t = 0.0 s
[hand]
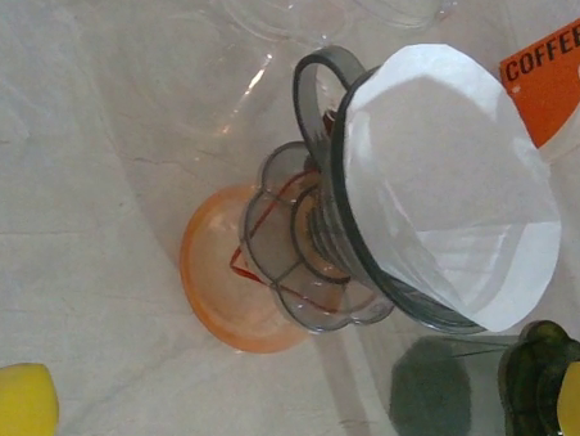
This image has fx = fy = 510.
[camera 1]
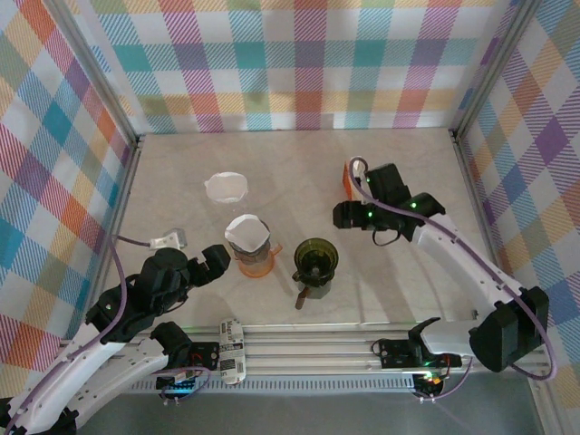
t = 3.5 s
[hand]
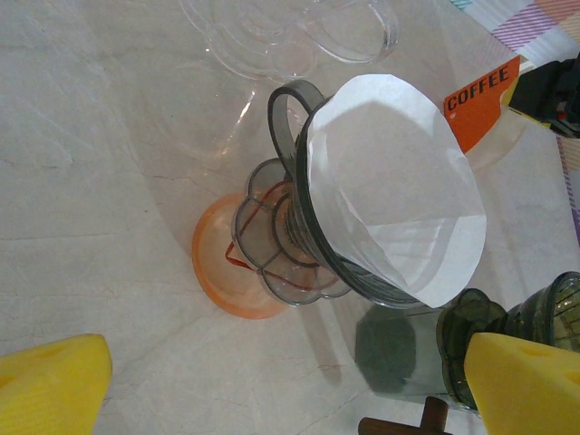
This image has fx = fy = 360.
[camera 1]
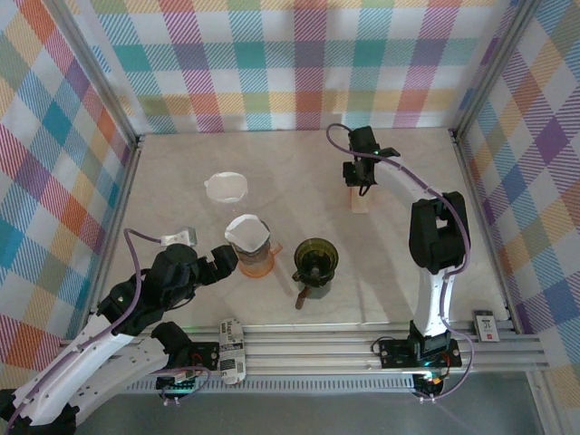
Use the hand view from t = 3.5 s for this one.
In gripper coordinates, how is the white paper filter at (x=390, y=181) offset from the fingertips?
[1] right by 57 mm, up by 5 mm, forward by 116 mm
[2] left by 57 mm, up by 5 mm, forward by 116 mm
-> [1]
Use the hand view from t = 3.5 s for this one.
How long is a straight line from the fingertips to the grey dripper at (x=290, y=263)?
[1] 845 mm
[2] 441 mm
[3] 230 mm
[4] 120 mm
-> [4]
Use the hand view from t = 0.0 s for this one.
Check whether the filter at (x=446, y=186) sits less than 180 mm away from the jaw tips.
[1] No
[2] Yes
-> [2]
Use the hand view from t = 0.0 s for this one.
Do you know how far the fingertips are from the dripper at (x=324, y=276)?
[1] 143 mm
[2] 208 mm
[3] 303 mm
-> [1]
